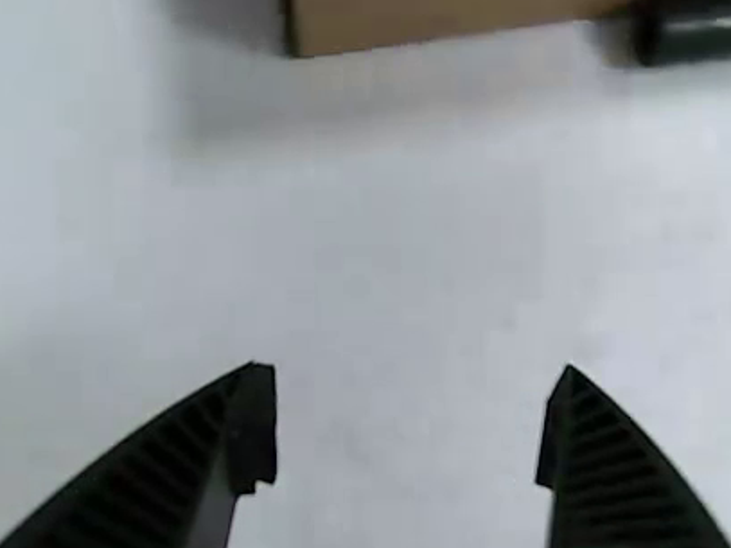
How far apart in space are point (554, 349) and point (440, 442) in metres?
0.035

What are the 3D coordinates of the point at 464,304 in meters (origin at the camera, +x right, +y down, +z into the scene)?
(0.024, 0.007, 0.197)

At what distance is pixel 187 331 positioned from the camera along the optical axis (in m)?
0.193

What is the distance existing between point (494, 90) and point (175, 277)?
0.094m

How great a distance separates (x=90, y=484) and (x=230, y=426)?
0.022m

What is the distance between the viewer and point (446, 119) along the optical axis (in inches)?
8.22

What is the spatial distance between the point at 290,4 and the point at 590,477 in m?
0.128

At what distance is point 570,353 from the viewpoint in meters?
0.195

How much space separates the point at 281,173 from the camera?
20.4cm

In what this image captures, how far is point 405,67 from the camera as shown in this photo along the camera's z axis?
0.696 ft

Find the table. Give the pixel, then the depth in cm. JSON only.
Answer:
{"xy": [9, 203], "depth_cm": 19.9}

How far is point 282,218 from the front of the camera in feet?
0.659

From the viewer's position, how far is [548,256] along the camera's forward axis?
0.201m

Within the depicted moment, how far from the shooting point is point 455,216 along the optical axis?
202 mm

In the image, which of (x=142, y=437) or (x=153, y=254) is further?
(x=153, y=254)

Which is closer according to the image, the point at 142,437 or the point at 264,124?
the point at 142,437

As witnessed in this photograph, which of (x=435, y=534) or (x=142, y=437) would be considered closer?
(x=142, y=437)

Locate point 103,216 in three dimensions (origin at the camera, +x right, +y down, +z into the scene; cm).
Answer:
(-6.6, -1.4, 19.9)
